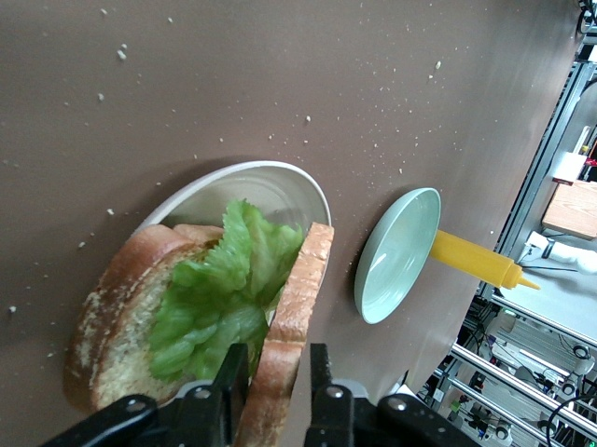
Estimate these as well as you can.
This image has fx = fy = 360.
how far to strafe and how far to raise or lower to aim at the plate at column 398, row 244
Shift 6 inches right and 0 inches up.

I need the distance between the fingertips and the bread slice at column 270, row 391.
Something like 1 inch.

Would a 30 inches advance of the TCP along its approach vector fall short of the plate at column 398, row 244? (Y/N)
N

